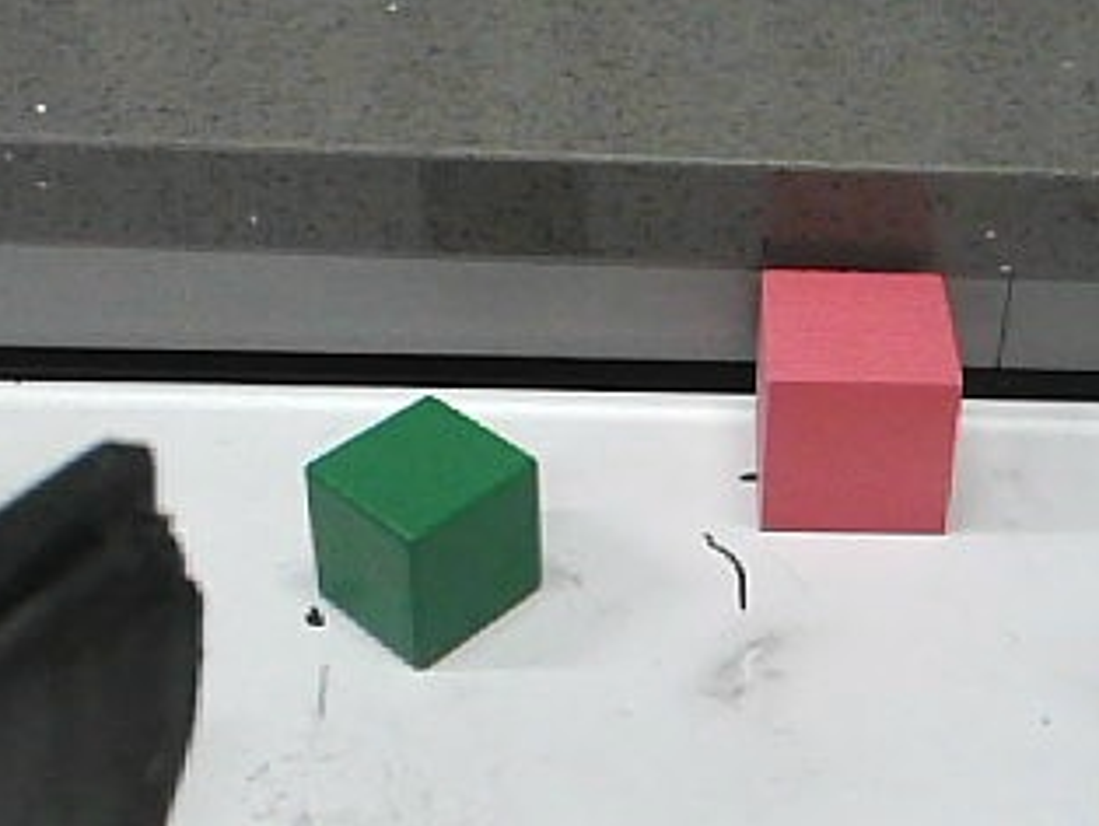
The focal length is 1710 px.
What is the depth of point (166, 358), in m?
0.60
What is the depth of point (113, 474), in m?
0.10
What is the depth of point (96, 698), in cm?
9.3
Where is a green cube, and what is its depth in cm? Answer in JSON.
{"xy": [425, 502], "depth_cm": 47.3}
